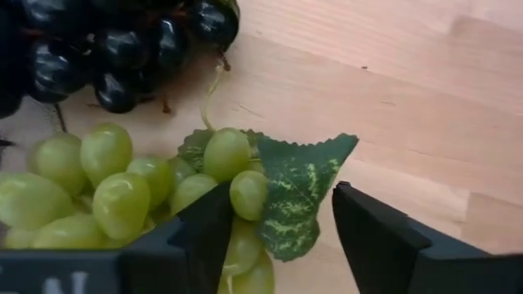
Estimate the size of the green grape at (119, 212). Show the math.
Actual size ~ 2.4 cm
Edge pixels: (116, 238), (125, 172)
Size in pixels = sqrt((125 - 116)**2 + (238 - 172)**2) = 67 px
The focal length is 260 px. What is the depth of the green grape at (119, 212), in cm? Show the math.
Distance = focal length * actual size / size in pixels = 260 * 2.4 / 67 = 9.3 cm
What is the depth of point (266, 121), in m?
0.140
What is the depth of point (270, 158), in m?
0.104
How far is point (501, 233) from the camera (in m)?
0.142
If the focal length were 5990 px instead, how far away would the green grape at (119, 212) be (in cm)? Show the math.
Distance = focal length * actual size / size in pixels = 5990 * 2.4 / 67 = 214.6 cm
